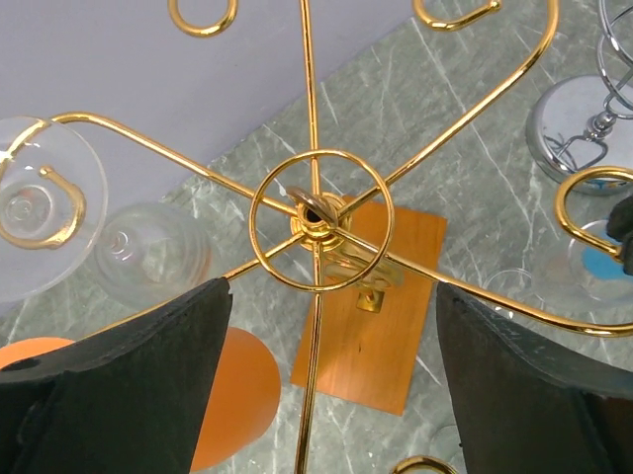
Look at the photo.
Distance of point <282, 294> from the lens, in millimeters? That's 487mm.
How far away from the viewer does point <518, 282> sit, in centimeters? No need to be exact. Looks like 45cm.
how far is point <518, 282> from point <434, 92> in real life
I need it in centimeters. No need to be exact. I'd say 25cm.
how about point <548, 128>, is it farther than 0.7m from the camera no
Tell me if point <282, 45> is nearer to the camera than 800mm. yes
